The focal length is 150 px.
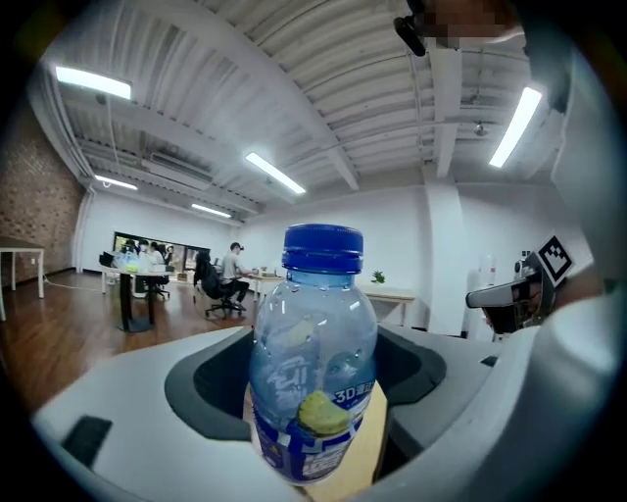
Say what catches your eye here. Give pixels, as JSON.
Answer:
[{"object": "bottle", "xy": [313, 372]}, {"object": "ribbed ceiling", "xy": [323, 70]}]

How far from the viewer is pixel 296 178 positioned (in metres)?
3.355

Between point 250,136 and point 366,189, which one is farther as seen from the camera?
point 366,189

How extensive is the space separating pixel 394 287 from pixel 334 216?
200.3 centimetres

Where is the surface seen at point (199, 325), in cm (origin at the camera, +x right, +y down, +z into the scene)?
(-174.9, 115.0, 175.0)

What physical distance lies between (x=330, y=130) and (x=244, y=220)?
15.483 ft

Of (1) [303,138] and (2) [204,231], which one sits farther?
(2) [204,231]

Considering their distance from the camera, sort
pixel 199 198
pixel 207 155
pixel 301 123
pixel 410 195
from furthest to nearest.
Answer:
1. pixel 199 198
2. pixel 410 195
3. pixel 207 155
4. pixel 301 123

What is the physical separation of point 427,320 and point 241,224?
6352 millimetres

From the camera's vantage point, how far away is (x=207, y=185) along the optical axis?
9.550 feet

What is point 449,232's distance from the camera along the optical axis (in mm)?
1973

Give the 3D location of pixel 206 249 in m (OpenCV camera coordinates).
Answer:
(-4.064, 0.027, 4.786)

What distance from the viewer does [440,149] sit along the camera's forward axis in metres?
1.560

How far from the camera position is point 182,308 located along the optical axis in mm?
2126

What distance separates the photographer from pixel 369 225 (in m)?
2.915

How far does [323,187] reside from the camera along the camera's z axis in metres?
3.563

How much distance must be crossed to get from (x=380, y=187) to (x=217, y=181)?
13.446ft

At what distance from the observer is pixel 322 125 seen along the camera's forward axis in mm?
1658
